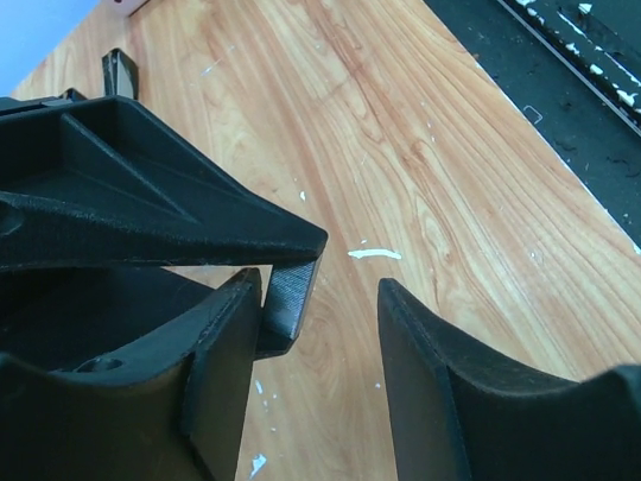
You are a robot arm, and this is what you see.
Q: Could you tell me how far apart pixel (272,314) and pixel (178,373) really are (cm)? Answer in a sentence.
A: Pixel (178,373) lies at a distance from pixel (272,314) of about 7.5 centimetres.
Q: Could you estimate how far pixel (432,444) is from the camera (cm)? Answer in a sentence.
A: Pixel (432,444) has a depth from the camera of 7.6 centimetres.
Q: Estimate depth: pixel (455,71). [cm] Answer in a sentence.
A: Relative to the camera, pixel (455,71) sits at a depth of 28.3 centimetres.
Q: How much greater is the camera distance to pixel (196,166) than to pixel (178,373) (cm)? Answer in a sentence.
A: From the camera, pixel (196,166) is more distant than pixel (178,373) by 6.6 centimetres.
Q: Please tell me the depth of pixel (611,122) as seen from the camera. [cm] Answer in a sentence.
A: Relative to the camera, pixel (611,122) sits at a depth of 23.9 centimetres.
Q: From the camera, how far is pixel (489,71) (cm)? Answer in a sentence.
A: The picture puts pixel (489,71) at a depth of 28.2 centimetres.
